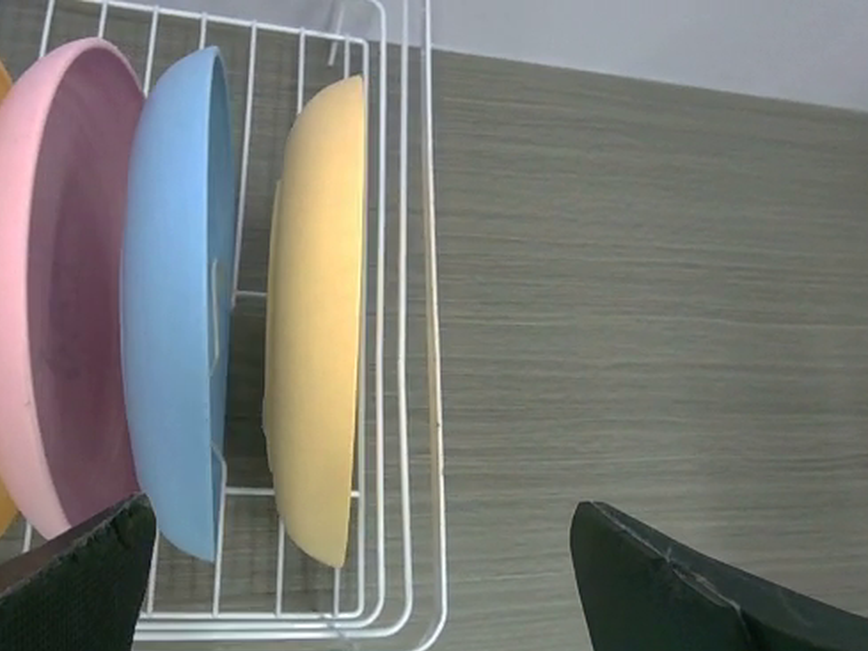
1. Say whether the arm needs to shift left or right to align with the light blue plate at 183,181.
left
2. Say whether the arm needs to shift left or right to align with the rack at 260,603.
left
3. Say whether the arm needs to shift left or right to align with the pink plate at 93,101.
left
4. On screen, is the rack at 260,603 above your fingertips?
no
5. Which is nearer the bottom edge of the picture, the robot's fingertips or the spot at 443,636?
the spot at 443,636
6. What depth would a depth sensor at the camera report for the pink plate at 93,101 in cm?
27
